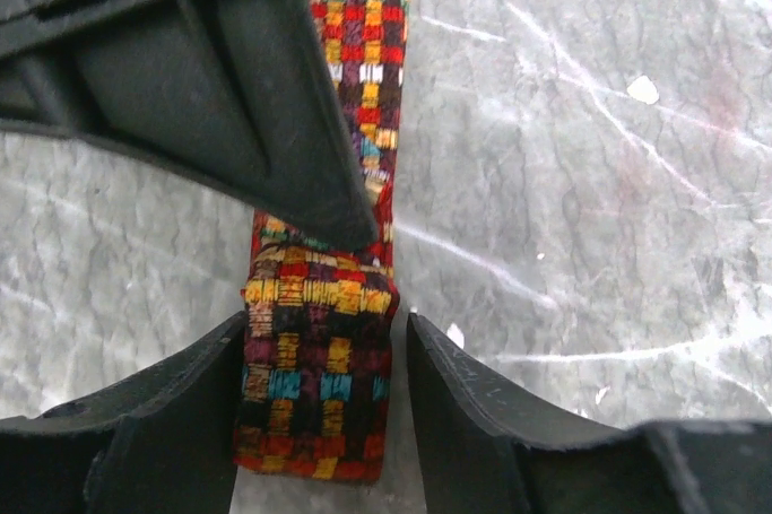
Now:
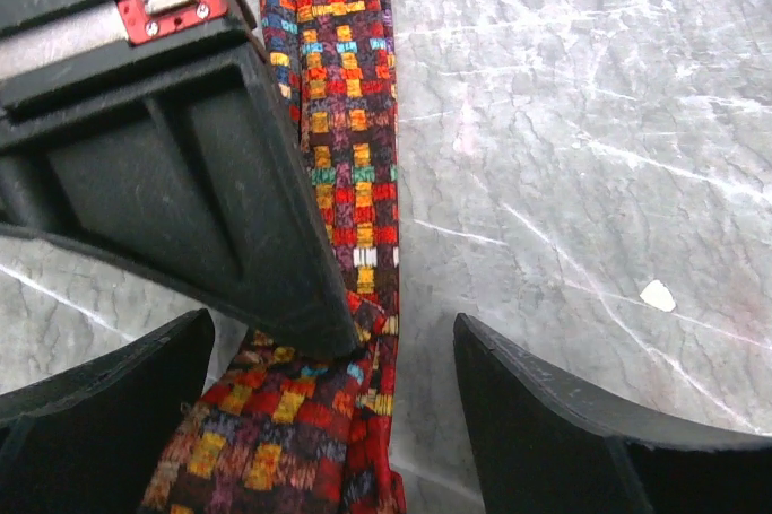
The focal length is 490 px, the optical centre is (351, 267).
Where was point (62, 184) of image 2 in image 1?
moved
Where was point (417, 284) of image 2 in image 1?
[422, 75]
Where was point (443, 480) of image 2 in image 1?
[438, 241]
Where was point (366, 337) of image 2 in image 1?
moved
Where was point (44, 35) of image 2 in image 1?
out of view
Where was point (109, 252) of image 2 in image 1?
moved
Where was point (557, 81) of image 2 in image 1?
out of view
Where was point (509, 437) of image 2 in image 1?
on the gripper
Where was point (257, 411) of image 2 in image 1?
moved
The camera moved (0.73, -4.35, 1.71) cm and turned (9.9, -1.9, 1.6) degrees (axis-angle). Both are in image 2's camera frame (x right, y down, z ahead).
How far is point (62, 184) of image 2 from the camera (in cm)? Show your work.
Same point in image 1: it moved, so can't triangulate
Estimated depth ~ 11.7 cm
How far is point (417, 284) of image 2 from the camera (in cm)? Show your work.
Same point in image 1: (422, 75)
Lens distortion: small
Without the rotation = (422, 75) rotated by (-9.9, 1.9, -1.6) degrees = (431, 165)
Shift in y = 165 - 284 = -119 px
Pixels from centre = 165 - 267 = -102 px
Depth = (focal length * move down - pixels from centre * move ahead) / shift = (490 * (-4.35) - (-102) * 1.71) / (-119) = (-2131.5 - (-174.42)) / (-119) = -1957.08 / (-119) = 16.4 cm
